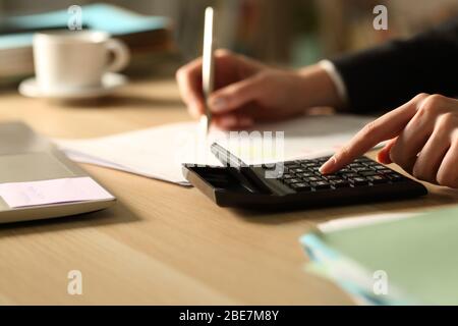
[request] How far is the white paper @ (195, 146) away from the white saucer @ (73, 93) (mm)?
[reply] That's roughly 260 mm.
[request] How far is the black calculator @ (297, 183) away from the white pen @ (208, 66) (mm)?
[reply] That's roughly 314 mm.
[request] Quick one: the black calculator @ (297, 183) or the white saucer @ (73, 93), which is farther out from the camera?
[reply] The white saucer is further away.
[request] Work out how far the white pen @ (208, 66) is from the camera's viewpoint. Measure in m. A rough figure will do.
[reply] The white pen @ (208, 66) sits about 1.27 m away.
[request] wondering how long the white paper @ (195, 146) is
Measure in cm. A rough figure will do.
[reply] I'd guess 29 cm.
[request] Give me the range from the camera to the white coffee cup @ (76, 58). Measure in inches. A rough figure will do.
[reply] Close to 55 in.
